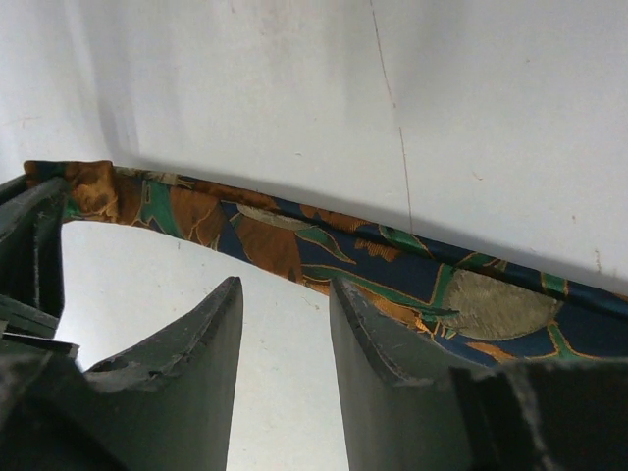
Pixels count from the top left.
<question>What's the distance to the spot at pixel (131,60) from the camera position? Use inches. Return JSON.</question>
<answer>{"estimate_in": 9.4}</answer>
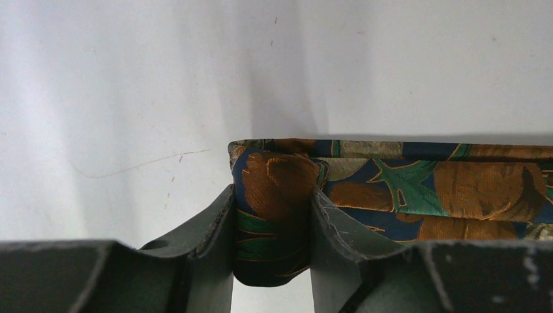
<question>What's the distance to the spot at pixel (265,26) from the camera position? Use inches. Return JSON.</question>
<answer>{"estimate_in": 7.6}</answer>
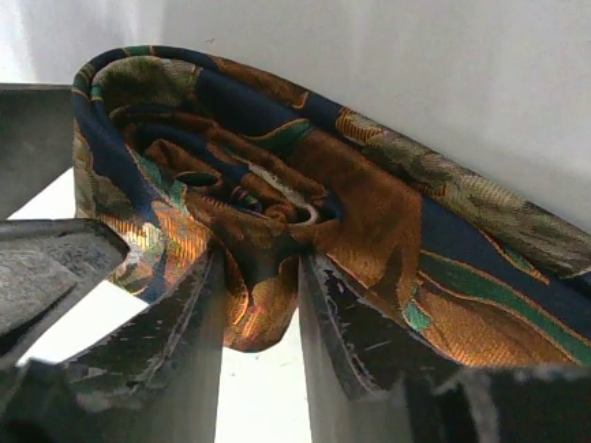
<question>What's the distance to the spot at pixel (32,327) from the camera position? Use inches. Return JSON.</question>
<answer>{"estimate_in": 5.3}</answer>
